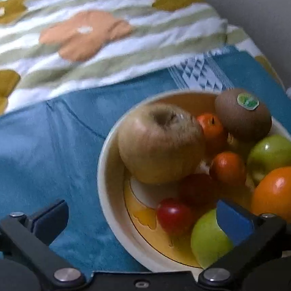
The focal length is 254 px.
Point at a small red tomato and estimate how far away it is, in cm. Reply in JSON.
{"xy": [174, 216], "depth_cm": 20.3}
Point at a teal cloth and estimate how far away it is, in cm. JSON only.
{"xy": [11, 160], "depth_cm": 26.0}
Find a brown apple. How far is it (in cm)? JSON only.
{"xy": [160, 143], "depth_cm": 19.8}
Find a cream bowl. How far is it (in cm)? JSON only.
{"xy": [112, 147], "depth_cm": 23.4}
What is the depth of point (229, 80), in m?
0.34
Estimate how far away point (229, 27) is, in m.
0.74
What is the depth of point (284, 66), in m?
0.83
